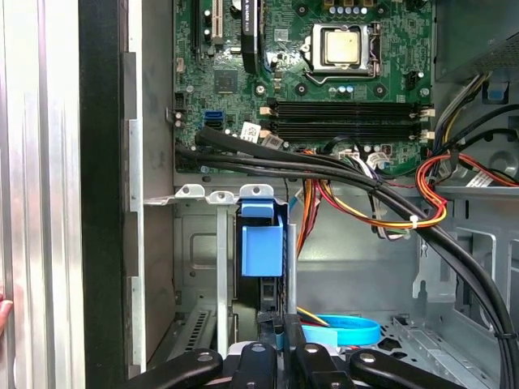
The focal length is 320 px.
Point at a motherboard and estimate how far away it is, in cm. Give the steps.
Pixel: (323, 88)
Edges: (173, 87), (430, 87)
Size in pixels = 430 − 173 = 257 px
Actual size ≈ 24.6 cm
Distance = focal length × actual size / size in pixels = 320 × 24.6 / 257 = 30.6 cm
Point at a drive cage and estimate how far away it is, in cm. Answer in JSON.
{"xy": [212, 195], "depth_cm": 16.6}
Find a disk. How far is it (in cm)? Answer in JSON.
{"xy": [263, 243], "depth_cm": 16.5}
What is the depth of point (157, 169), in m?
0.255
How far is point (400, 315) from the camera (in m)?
0.328
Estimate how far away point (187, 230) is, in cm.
32.1
